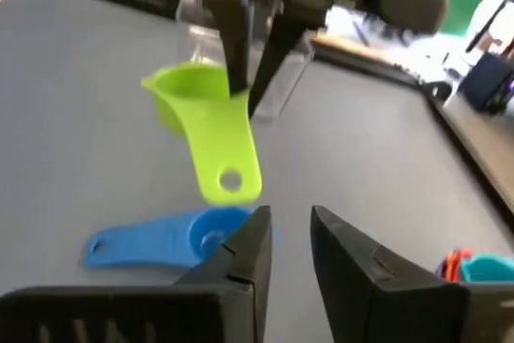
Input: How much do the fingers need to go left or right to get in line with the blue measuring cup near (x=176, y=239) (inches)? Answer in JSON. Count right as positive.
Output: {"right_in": -3.0}
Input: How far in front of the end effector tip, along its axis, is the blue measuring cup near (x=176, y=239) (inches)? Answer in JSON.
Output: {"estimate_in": 3.9}
